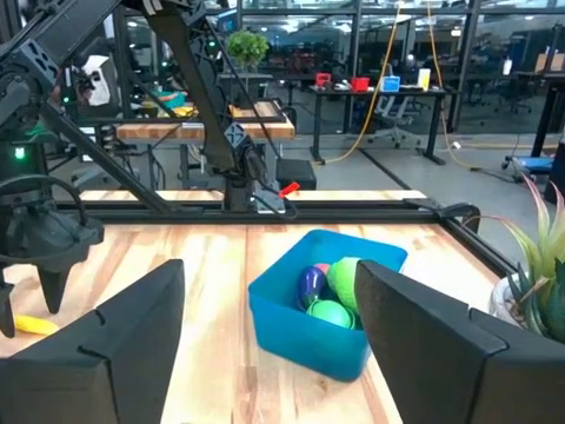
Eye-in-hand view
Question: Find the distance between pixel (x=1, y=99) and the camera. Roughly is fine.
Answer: around 13 in

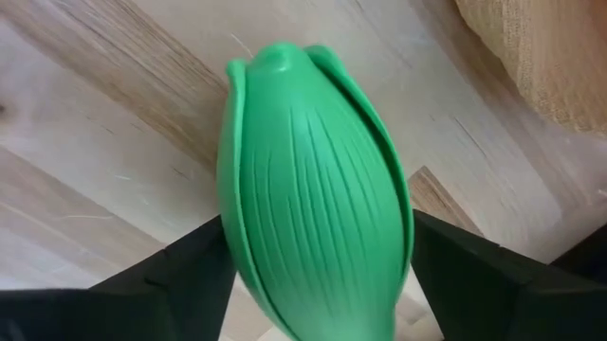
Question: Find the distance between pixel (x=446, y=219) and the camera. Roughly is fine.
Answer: around 5 in

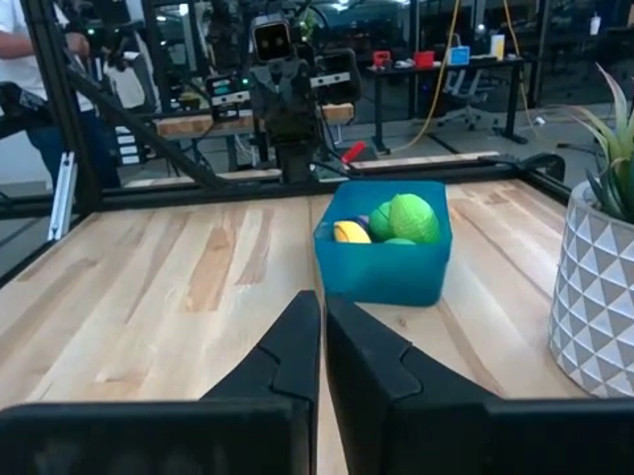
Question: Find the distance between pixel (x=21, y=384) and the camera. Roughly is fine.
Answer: around 13 in

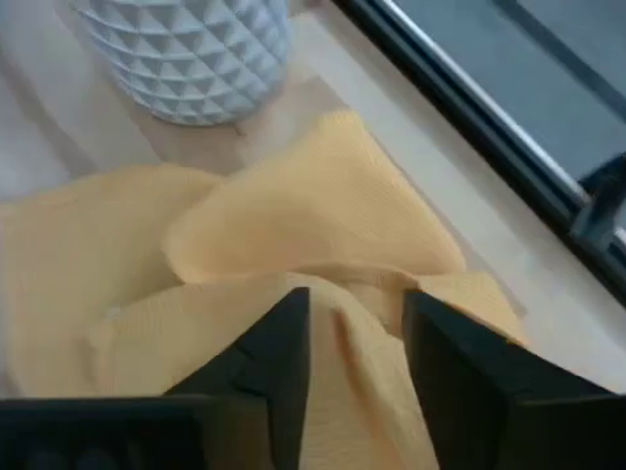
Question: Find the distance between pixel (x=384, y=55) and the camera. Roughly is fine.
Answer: around 13 in

